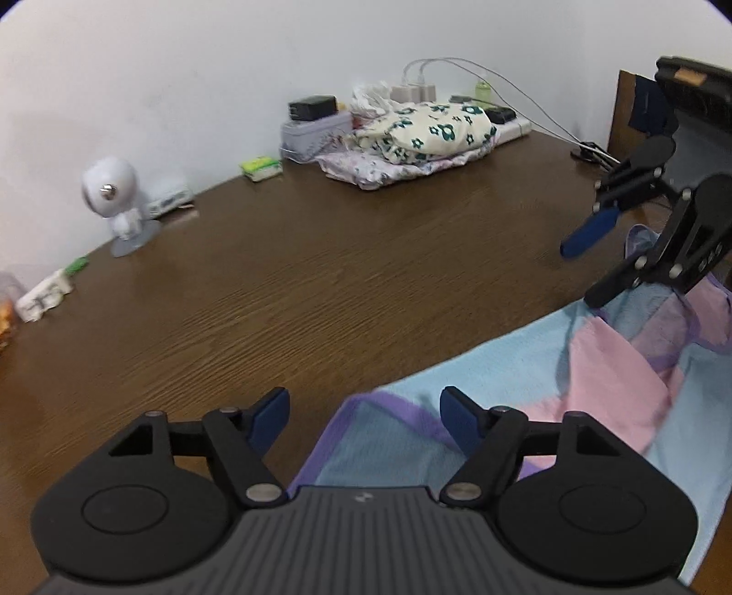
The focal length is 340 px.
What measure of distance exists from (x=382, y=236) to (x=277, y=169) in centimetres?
24.1

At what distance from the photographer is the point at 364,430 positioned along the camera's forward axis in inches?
6.72

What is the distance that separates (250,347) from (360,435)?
0.102 metres

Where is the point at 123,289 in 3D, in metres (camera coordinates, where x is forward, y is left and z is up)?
(0.301, 0.259, 0.026)

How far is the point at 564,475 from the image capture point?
0.062m

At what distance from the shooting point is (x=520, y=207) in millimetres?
320

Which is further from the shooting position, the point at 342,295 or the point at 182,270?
the point at 182,270

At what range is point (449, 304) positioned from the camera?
231 mm

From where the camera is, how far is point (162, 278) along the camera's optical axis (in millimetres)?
304

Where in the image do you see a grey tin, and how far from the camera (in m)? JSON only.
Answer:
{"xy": [316, 133], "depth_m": 0.443}

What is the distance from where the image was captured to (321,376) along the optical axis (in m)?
0.202

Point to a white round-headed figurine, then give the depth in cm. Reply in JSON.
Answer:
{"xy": [117, 202], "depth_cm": 31.4}

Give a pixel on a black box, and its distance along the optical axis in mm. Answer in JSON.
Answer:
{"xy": [314, 108], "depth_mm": 429}

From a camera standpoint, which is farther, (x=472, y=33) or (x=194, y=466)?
(x=472, y=33)

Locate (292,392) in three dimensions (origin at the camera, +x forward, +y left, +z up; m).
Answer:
(0.195, 0.042, -0.046)

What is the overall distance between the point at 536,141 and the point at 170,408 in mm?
619

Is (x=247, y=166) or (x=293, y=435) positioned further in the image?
(x=247, y=166)

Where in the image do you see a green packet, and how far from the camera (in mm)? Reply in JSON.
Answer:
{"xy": [261, 167], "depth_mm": 437}

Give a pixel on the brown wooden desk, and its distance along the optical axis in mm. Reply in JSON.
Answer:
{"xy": [320, 275], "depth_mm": 271}

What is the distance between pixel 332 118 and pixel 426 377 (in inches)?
16.50

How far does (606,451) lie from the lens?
0.073m

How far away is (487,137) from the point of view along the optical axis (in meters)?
0.382
